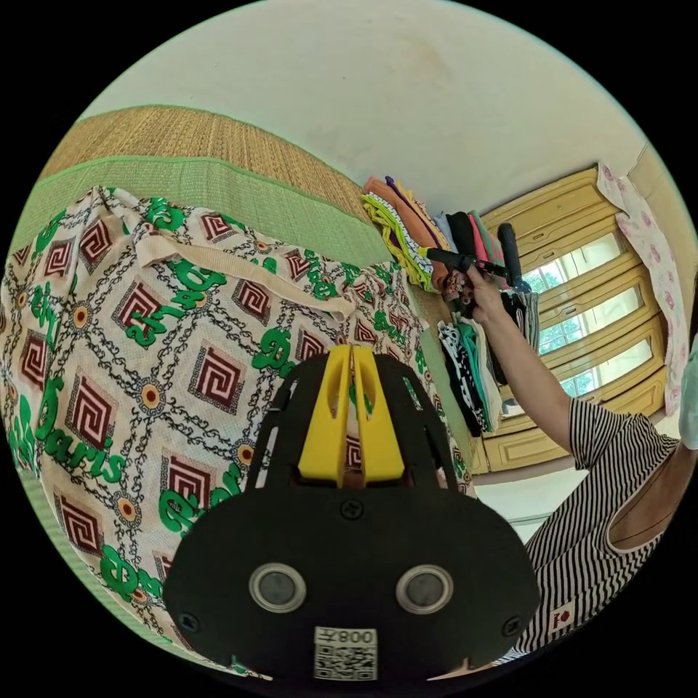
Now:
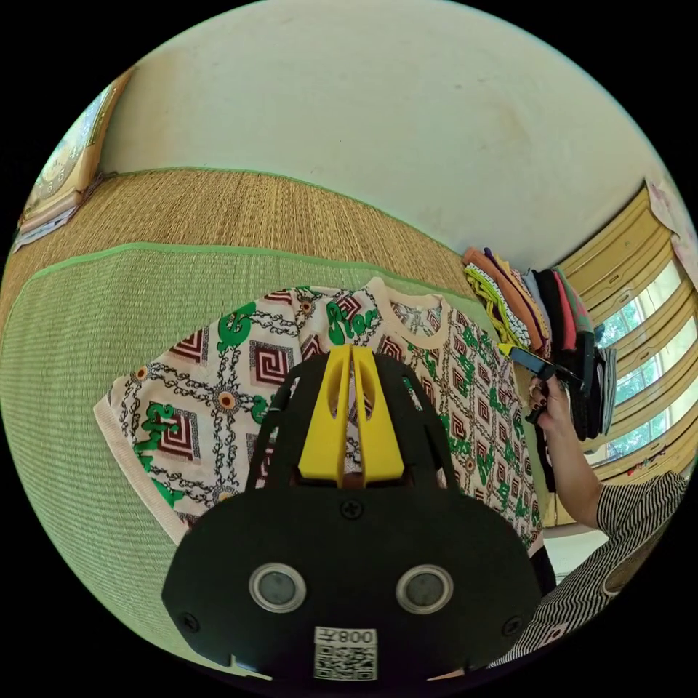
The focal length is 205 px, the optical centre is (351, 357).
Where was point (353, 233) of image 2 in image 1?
[211, 140]
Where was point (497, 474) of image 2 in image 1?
hidden
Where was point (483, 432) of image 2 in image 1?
hidden
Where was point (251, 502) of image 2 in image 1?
on the gripper
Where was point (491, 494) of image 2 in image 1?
hidden
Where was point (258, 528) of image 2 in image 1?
on the gripper
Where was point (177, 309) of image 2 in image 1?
out of view
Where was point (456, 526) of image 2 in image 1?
on the gripper
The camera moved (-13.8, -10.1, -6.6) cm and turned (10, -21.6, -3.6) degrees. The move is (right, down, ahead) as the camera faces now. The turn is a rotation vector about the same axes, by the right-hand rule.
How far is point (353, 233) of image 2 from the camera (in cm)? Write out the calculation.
Same point in image 1: (211, 140)
Lens distortion: too large to triangulate
Depth by eye ≈ 38.2 cm
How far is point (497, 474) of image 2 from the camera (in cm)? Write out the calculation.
Same point in image 1: hidden, so can't triangulate
Depth by eye ≈ 31.4 cm
